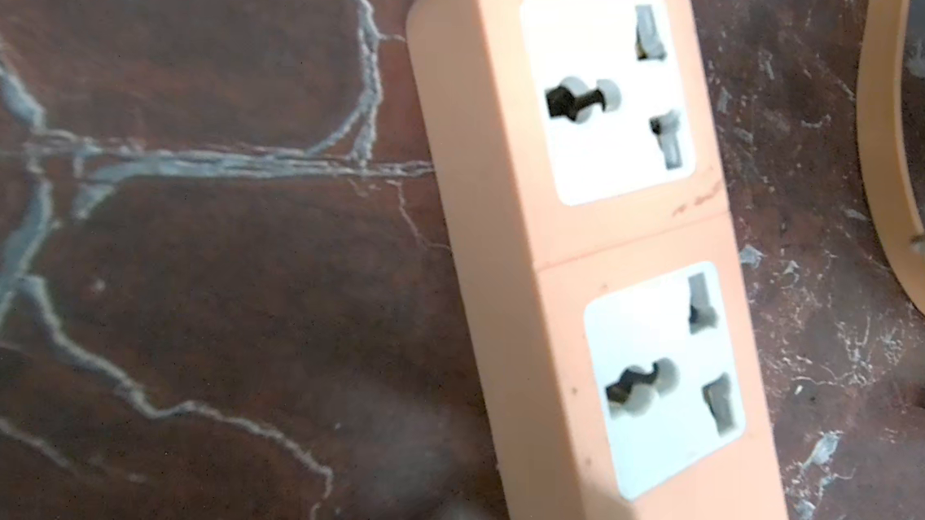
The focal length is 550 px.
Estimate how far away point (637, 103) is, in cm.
10.2
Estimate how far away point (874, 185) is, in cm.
18.3
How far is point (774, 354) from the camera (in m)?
0.16
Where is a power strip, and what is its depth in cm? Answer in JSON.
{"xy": [550, 28], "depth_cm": 9.4}
